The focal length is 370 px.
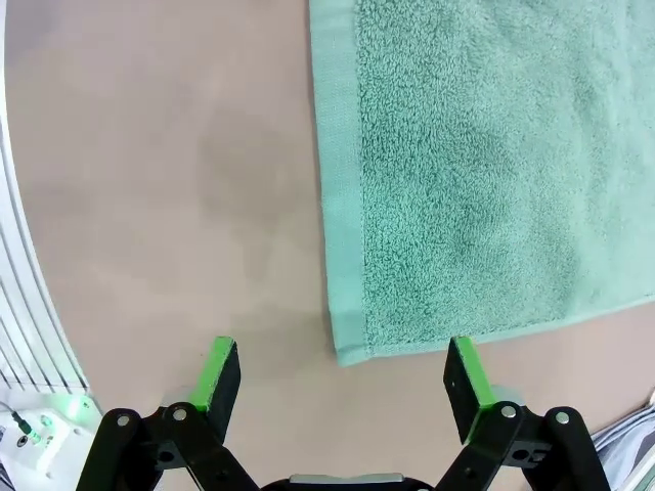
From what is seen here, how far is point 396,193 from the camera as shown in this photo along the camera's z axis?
0.523 feet

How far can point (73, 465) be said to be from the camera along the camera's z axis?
319mm

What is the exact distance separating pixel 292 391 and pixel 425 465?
5.37 inches

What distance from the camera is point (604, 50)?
0.453 feet

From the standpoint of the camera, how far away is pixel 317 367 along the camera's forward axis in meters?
0.193

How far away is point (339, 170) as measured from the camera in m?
0.153

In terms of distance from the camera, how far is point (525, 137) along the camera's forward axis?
0.155 meters

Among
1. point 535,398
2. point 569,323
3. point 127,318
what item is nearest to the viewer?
point 127,318

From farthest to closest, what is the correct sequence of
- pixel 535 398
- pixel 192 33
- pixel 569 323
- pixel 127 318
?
pixel 535 398 > pixel 569 323 > pixel 127 318 > pixel 192 33

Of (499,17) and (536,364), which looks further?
(536,364)

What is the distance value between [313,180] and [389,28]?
7.2cm

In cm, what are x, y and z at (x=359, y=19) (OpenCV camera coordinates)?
(1.2, -9.4, 12.8)

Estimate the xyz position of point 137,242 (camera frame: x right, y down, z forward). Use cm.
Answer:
(-8.8, -0.5, 15.4)

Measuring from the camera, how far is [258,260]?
164 millimetres

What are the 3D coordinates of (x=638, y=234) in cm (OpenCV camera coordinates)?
(20.7, -1.3, 18.7)

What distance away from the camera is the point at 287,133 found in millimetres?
144

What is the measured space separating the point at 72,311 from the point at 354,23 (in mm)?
196

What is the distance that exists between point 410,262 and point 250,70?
0.367 feet

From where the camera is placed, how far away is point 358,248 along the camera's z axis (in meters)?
0.168

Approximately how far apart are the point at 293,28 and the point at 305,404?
0.630 ft

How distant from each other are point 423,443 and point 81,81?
0.959ft

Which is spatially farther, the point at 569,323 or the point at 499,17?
the point at 569,323

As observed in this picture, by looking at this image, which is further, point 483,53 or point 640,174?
point 640,174
